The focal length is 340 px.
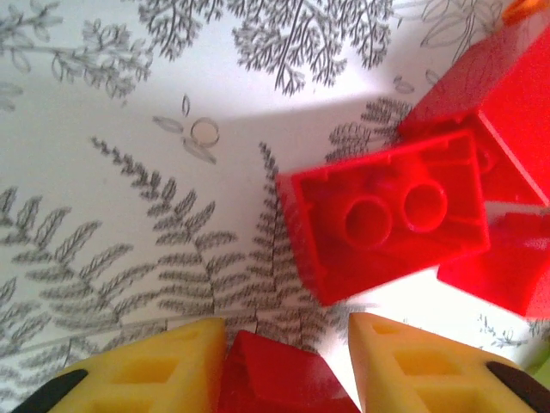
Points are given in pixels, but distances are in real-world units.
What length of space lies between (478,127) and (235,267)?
0.07 meters

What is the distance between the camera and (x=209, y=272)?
0.308 feet

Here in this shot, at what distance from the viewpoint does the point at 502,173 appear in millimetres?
81

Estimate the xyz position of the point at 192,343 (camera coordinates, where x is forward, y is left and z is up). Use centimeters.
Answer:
(7.4, 1.9, -3.0)

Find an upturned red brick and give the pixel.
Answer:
(387, 216)

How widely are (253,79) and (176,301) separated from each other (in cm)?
6.5

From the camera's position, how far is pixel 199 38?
8.8 centimetres

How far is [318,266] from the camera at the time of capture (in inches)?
2.98

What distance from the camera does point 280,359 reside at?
0.297 feet

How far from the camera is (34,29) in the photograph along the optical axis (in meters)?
0.08

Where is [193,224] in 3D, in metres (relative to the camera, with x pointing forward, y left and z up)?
(0.092, 0.023, -0.005)

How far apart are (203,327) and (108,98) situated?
0.06 meters

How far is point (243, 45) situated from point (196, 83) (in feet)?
0.06

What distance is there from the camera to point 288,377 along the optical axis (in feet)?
0.27

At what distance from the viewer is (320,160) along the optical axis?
0.10 m
